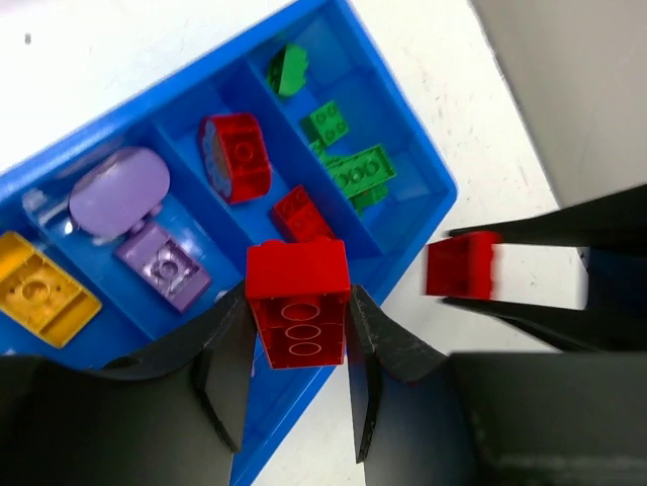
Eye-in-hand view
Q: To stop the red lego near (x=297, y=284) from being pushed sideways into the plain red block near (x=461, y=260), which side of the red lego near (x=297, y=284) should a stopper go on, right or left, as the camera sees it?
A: right
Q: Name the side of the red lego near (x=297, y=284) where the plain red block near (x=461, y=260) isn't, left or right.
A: left
